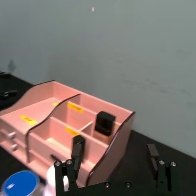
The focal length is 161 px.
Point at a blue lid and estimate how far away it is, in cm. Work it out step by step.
Location: (18, 183)
Edges: (3, 182), (38, 182)
Apparent span = 38 − 3 = 35 px
Real span ≈ 5.7 cm
Distance = focal length × real span / apparent span = 161 × 5.7 / 35 = 26.2 cm
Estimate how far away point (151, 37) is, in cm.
46.1
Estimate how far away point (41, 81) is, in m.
0.76
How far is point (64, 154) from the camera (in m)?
0.30
